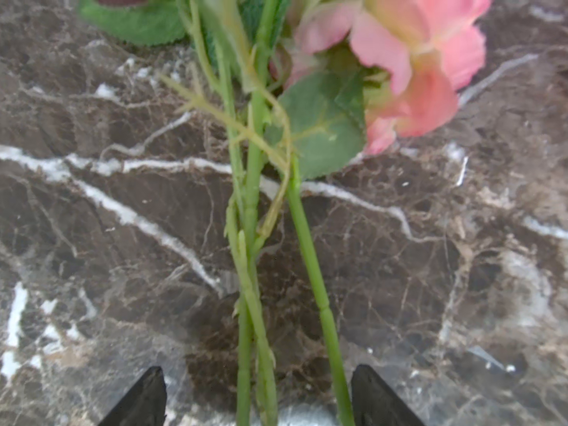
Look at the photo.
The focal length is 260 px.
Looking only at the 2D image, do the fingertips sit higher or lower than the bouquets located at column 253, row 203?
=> Lower.
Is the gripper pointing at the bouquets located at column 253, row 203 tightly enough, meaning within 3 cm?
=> Nope.
